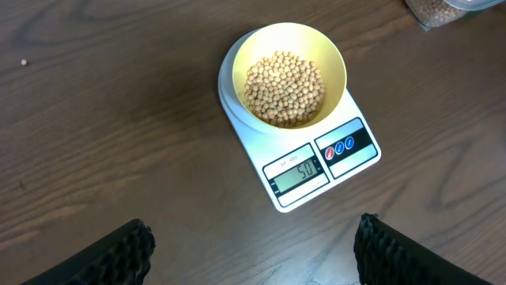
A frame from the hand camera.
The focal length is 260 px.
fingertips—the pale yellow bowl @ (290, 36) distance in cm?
25.1 cm

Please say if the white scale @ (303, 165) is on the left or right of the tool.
Right

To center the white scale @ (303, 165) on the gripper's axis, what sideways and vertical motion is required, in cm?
Right: 5.9 cm; down: 8.9 cm

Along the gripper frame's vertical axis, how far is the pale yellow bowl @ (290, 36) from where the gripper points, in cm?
Up: 5.2 cm

